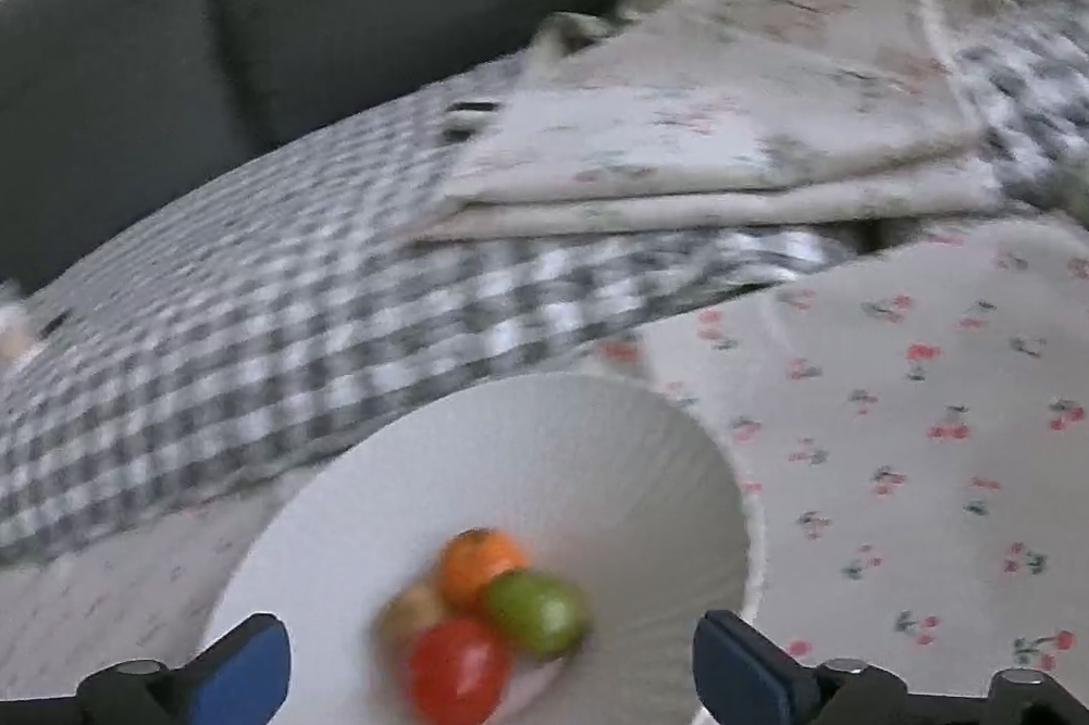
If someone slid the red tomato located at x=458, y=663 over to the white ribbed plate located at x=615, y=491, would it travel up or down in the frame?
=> Up.
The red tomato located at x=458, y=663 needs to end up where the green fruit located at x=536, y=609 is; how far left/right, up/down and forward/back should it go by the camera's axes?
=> 2.6 centimetres right / 1.7 centimetres up / 0.7 centimetres forward.
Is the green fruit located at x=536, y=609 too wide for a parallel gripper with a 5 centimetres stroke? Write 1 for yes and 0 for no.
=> 0
